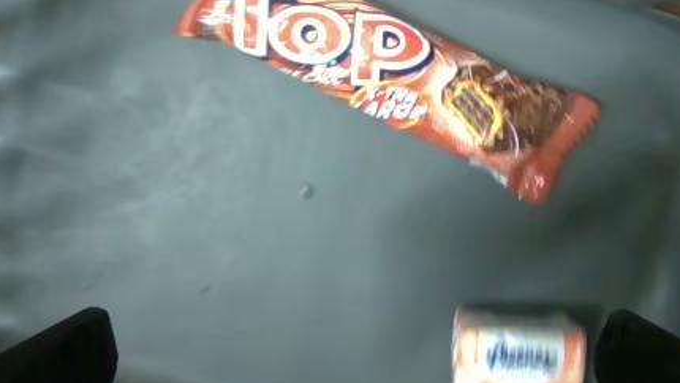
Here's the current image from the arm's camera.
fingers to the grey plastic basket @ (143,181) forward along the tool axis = 133 mm
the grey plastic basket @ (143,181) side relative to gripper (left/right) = left
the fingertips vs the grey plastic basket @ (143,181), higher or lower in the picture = lower
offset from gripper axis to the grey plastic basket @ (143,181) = left 94 mm, down 40 mm
